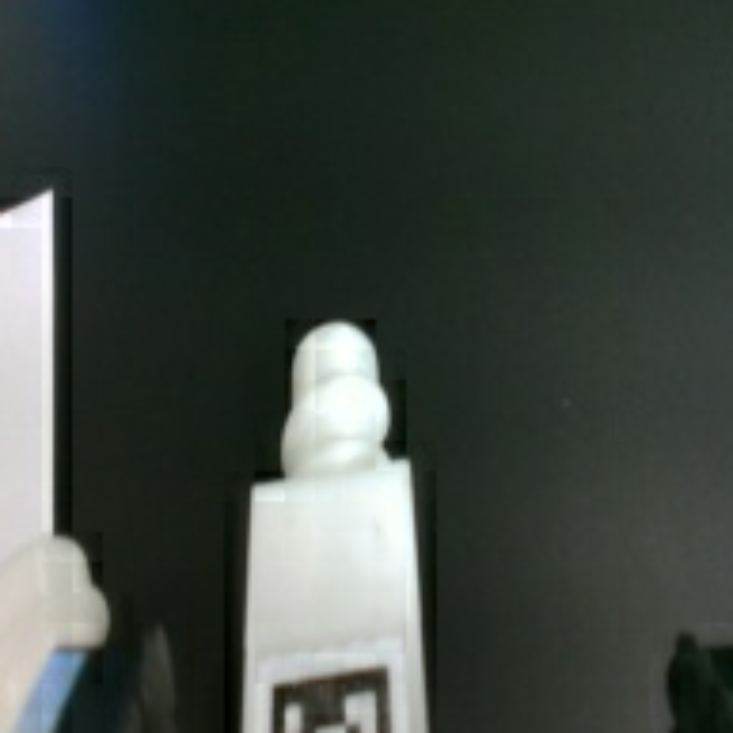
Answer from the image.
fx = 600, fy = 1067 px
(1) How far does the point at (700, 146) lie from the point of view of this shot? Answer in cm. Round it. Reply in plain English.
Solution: Around 18 cm.
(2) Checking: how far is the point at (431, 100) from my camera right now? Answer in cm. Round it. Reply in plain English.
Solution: I'd say 20 cm.
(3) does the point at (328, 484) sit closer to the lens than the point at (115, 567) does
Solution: Yes
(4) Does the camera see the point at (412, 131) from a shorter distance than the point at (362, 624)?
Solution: No
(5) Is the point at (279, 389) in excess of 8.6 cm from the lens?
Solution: Yes
